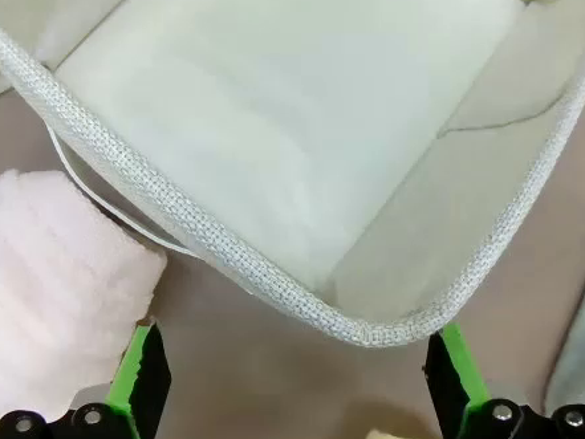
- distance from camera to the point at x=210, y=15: 26 centimetres.
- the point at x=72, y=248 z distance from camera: 17 centimetres.
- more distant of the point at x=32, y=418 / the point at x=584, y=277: The point at x=584, y=277.
